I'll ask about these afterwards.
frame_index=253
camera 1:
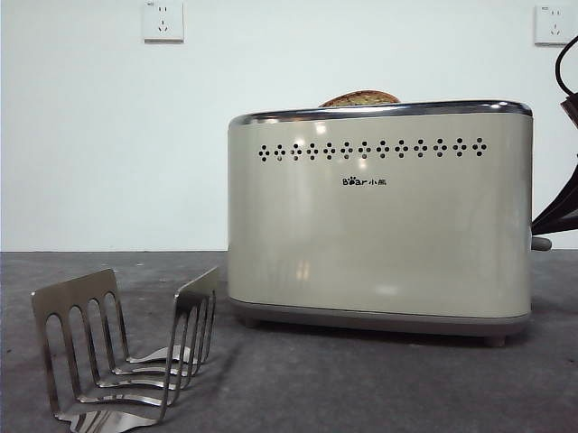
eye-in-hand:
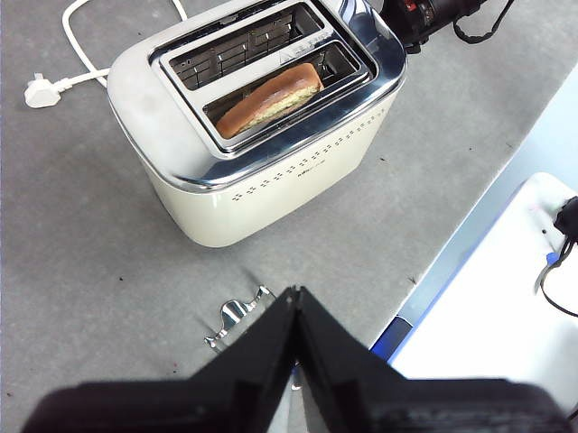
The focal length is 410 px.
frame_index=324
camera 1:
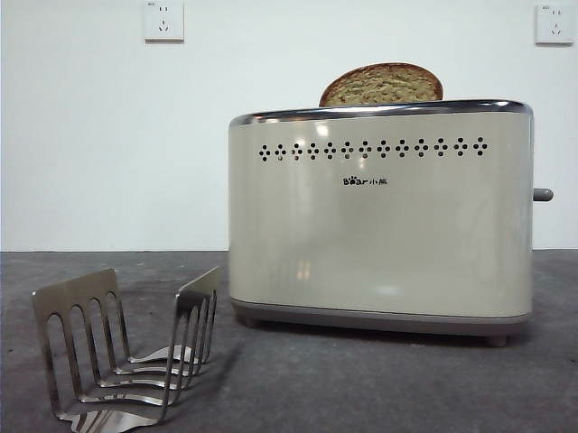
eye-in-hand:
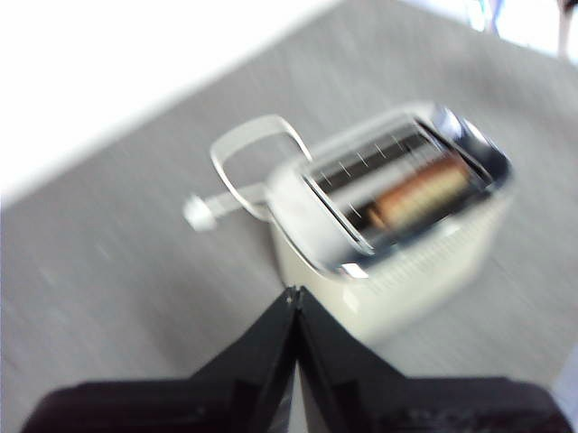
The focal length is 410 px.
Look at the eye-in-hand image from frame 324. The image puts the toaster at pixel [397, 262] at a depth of 0.38 meters.
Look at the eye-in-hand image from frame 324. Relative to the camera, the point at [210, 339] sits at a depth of 0.52 meters.
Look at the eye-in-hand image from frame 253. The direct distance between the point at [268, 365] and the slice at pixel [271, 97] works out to 0.26 meters.
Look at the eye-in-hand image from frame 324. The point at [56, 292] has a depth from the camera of 0.58 meters.
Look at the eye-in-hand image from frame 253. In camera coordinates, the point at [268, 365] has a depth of 0.08 meters.
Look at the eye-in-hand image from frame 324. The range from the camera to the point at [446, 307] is 0.53 meters.
